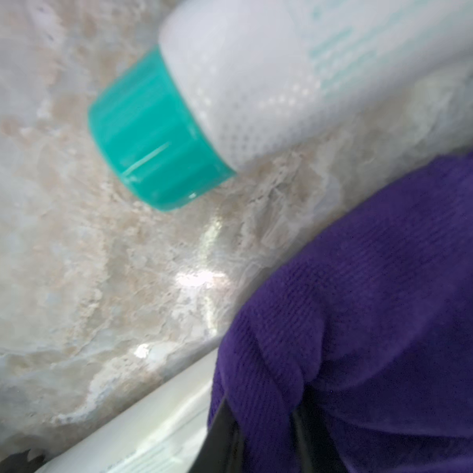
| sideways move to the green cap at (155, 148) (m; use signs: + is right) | -0.024 |
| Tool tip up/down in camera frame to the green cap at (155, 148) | up |
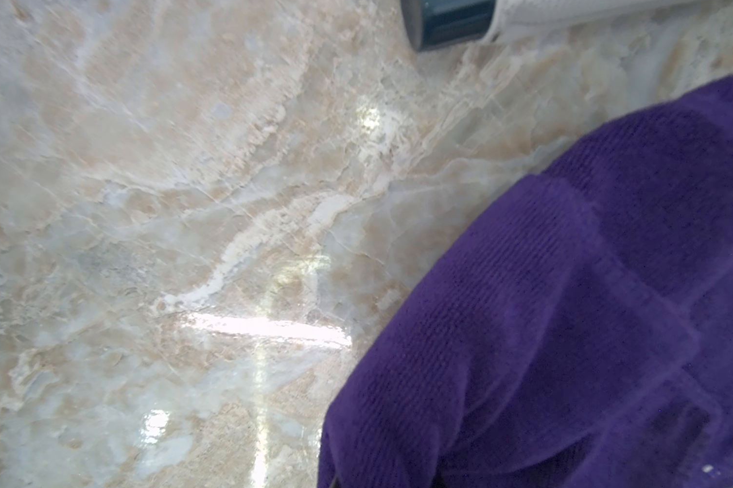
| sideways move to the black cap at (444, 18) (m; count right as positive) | 0.011 |
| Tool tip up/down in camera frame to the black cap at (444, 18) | up |
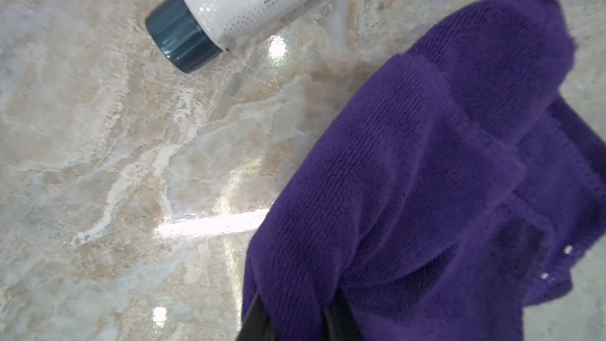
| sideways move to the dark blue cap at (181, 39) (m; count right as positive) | -0.052 |
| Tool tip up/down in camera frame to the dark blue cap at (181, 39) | up |
